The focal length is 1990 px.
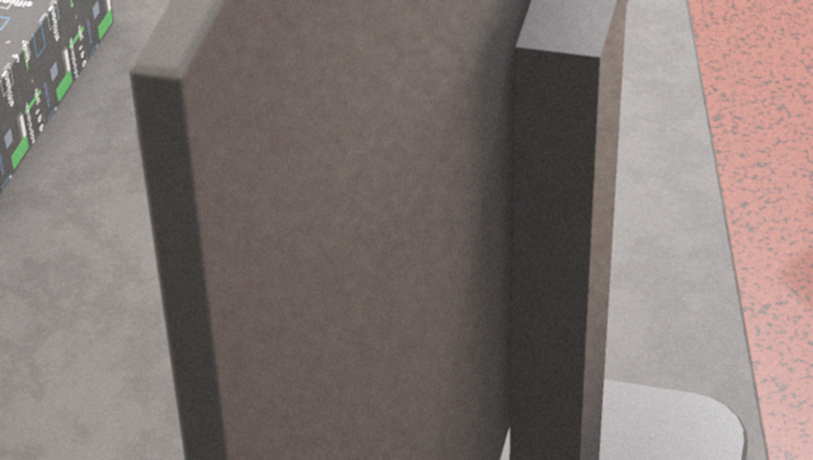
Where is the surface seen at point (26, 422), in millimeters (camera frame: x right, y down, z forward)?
(-164, 83, 858)

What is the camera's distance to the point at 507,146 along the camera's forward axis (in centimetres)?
60.3

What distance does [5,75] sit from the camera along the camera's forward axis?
0.957 metres

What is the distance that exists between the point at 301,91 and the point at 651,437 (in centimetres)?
50.2

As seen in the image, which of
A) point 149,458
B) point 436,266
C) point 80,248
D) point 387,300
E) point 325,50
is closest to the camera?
point 325,50

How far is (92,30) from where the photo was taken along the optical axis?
1.053m

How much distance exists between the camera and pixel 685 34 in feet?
3.480

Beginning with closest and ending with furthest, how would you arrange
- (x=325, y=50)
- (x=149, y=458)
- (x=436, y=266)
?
(x=325, y=50) → (x=436, y=266) → (x=149, y=458)

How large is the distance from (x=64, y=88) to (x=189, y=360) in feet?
2.370

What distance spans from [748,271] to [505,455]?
1.257m

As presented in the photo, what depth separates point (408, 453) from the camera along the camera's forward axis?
0.512 meters

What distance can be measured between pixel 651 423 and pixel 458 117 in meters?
0.351

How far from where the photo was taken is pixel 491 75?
555mm

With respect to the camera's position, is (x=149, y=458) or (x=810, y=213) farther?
(x=810, y=213)

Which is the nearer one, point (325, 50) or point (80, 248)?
point (325, 50)

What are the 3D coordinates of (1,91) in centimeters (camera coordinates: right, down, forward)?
(-19.5, -6.7, 95.5)

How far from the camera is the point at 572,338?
2.144 feet

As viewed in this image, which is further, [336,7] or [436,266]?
[436,266]

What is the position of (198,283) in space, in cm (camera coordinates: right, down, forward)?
(-3.3, 0.8, 31.5)

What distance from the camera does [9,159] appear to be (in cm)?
97.6

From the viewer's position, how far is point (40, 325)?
903 millimetres

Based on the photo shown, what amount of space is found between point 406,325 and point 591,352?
0.664 ft

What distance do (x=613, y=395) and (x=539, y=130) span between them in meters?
0.272
